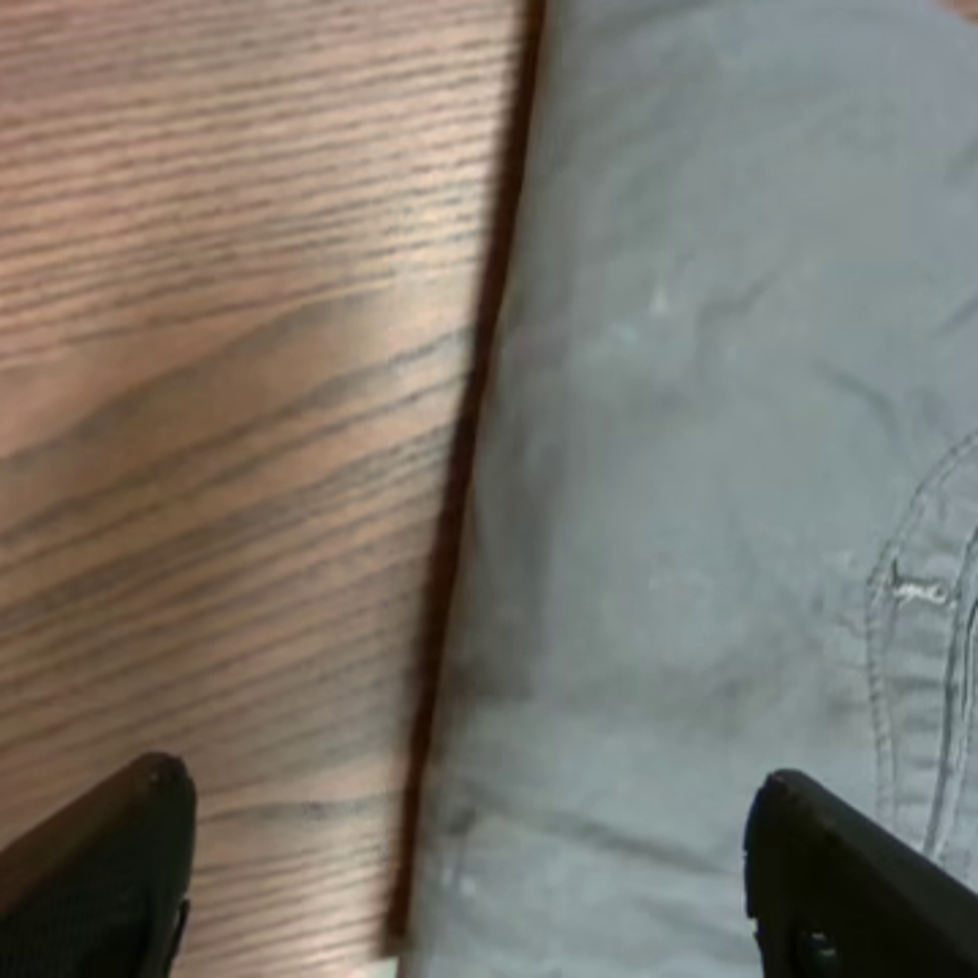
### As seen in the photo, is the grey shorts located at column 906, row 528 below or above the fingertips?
Above

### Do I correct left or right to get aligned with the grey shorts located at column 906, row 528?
Right

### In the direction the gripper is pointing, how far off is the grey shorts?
Around 0.150m

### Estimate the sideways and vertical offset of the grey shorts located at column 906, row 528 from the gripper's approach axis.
Right by 0.122m and down by 0.048m

